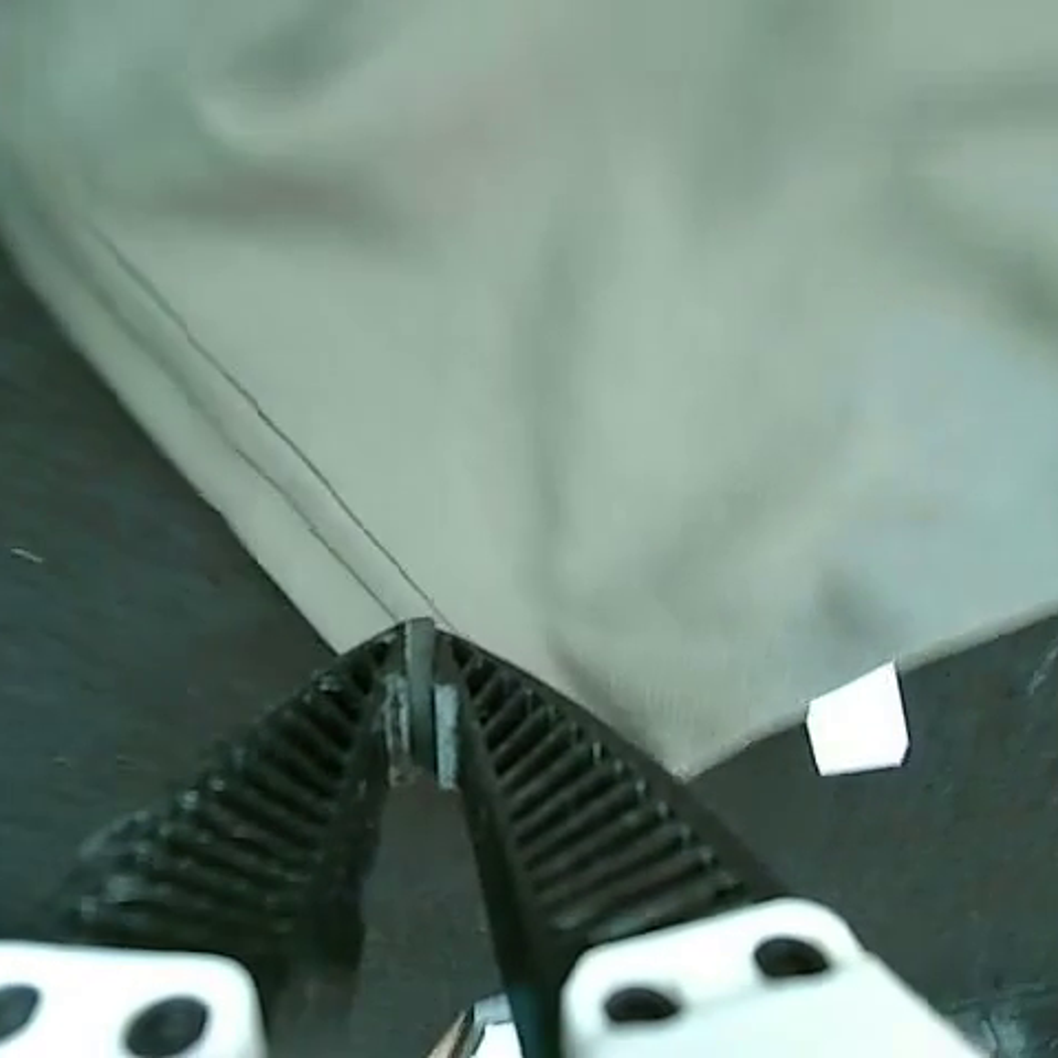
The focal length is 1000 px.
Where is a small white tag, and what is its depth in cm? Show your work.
Location: (854, 724)
Edges: (809, 732), (904, 713)
Size in pixels = sqrt((904 - 809)^2 + (732 - 713)^2) = 97 px
Actual size ≈ 1.9 cm
Distance from the camera = focal length * actual size / size in pixels = 1000 * 1.9 / 97 = 19.6 cm
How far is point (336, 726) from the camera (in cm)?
10.8
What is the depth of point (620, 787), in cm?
10.0
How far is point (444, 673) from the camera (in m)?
0.12
